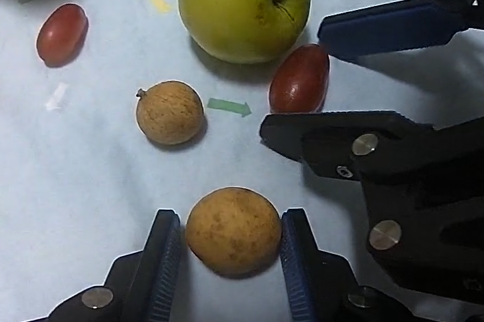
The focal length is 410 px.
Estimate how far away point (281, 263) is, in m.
0.118
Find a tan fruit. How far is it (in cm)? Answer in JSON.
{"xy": [232, 231], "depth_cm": 10.5}
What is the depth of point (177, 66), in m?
0.159
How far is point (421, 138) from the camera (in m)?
0.086
